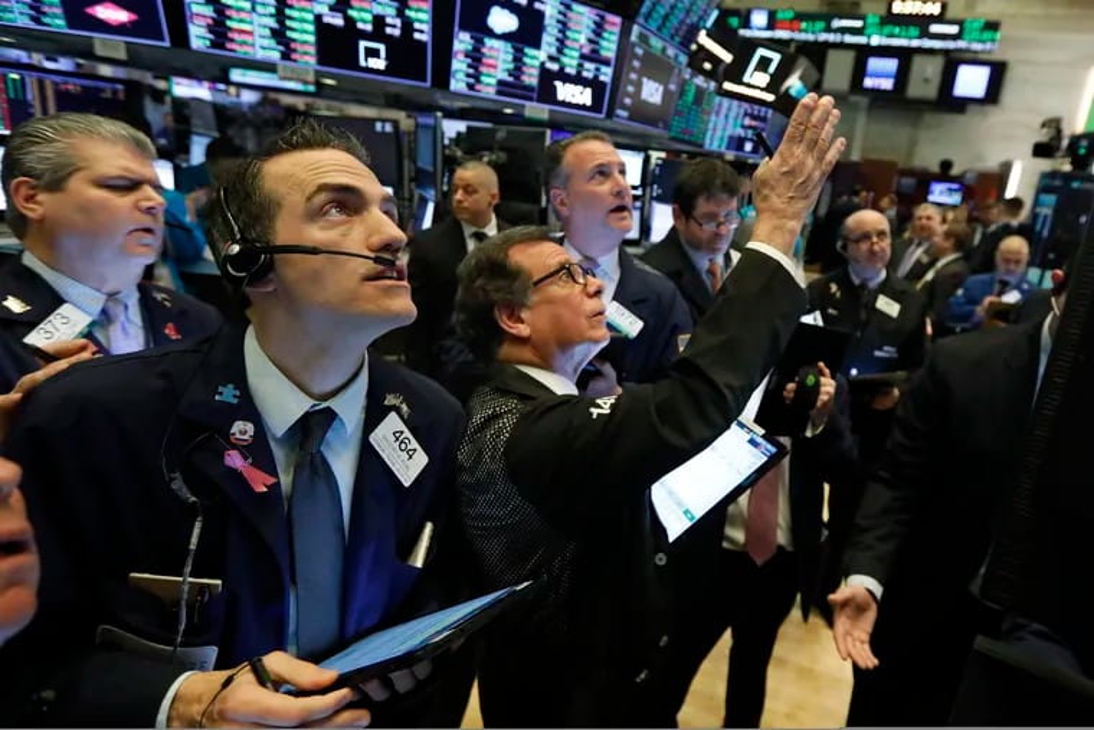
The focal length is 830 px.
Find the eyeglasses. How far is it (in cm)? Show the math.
Pixel: (567, 274)
Edges: (531, 282), (593, 271)
Size in pixels = sqrt((593 - 531)^2 + (282 - 271)^2) = 63 px
Real size: about 10.1 cm
Distance = focal length * real size / size in pixels = 830 * 10.1 / 63 = 133.1 cm
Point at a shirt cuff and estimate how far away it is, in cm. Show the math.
Pixel: (779, 259)
Edges: (750, 241), (803, 278)
Size in pixels = sqrt((803 - 750)^2 + (278 - 241)^2) = 65 px
Real size: about 7.8 cm
Distance = focal length * real size / size in pixels = 830 * 7.8 / 65 = 99.6 cm
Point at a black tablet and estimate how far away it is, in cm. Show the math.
Pixel: (415, 638)
Edges: (282, 690), (530, 583)
Size in pixels = sqrt((530 - 282)^2 + (690 - 583)^2) = 270 px
Real size: about 27.8 cm
Distance = focal length * real size / size in pixels = 830 * 27.8 / 270 = 85.5 cm
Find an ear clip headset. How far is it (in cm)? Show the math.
Pixel: (262, 254)
Edges: (223, 249), (398, 264)
Size in pixels = sqrt((398 - 223)^2 + (264 - 249)^2) = 176 px
Real size: about 20.8 cm
Distance = focal length * real size / size in pixels = 830 * 20.8 / 176 = 98.1 cm
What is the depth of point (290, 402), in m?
0.988
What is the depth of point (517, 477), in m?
1.094
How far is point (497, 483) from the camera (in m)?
1.127
